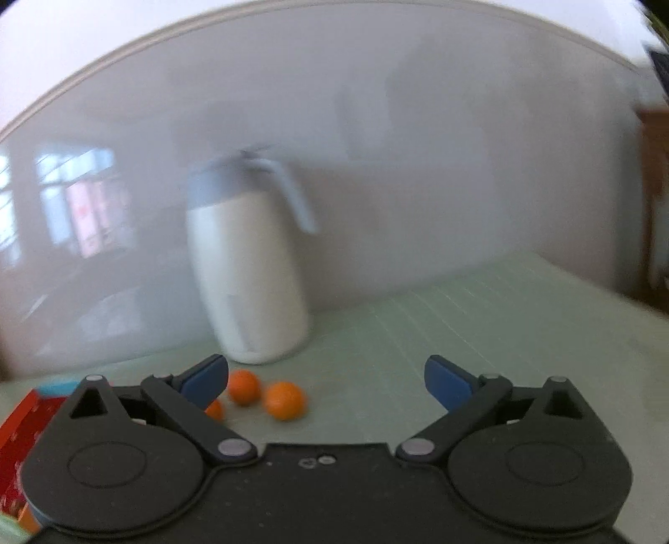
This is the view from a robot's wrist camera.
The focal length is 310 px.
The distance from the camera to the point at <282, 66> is 40cm.
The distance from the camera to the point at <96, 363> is 50cm.
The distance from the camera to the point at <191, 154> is 43cm.
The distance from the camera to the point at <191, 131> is 42cm.
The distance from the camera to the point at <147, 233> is 45cm.
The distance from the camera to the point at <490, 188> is 50cm.
